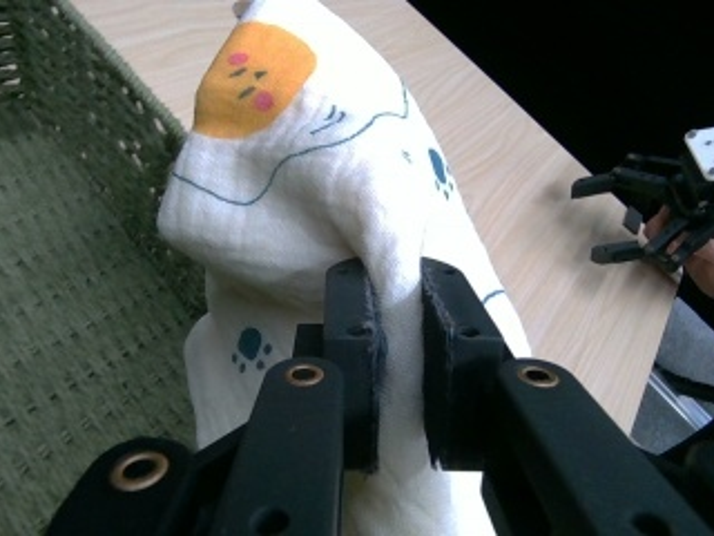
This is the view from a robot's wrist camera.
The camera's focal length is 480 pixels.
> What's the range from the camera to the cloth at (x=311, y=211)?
Roughly 11.5 centimeters
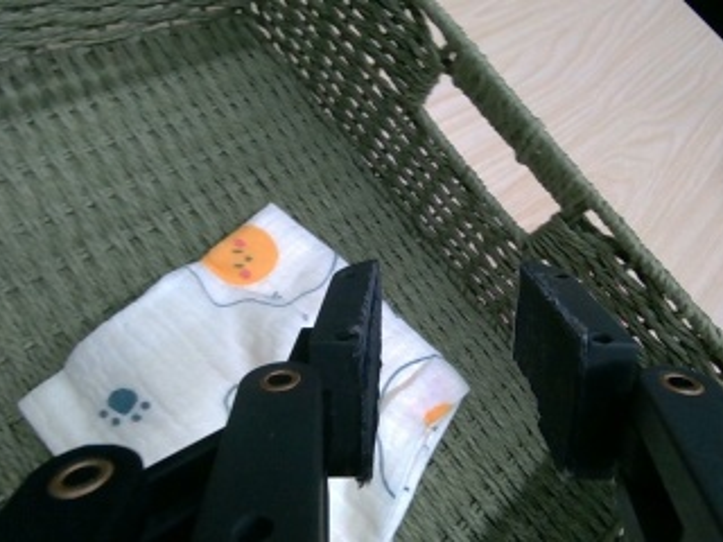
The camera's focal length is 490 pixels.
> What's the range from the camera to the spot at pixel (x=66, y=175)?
Roughly 24.7 centimeters
